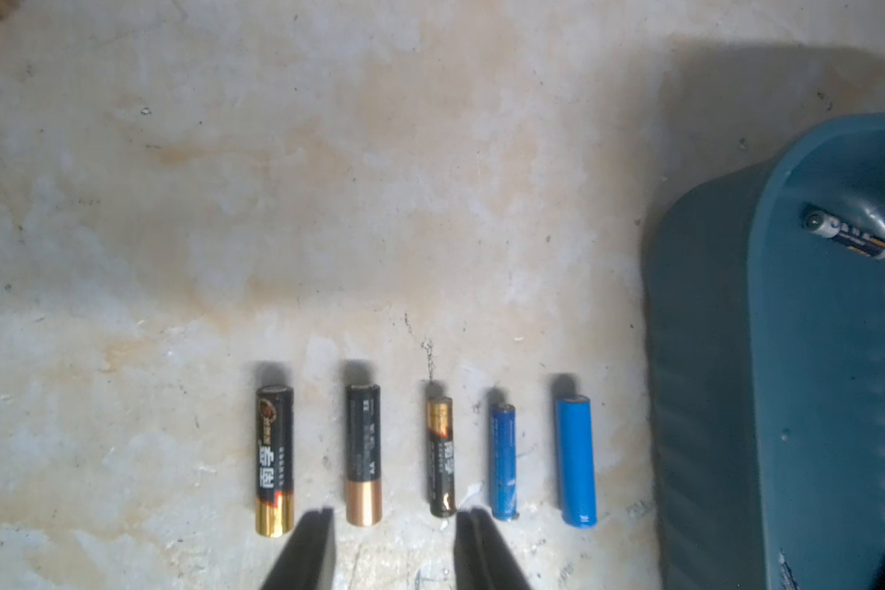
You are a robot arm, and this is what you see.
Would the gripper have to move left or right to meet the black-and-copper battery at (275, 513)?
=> Left
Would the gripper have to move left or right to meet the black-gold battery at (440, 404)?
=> Right
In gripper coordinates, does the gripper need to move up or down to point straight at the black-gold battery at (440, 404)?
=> Down
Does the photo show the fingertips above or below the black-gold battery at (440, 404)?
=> Below
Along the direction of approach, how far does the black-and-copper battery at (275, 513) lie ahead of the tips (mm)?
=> Roughly 53 mm
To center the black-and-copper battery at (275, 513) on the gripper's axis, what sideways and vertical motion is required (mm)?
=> Left: 48 mm, down: 66 mm
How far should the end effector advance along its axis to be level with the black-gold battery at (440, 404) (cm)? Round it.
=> Roughly 8 cm
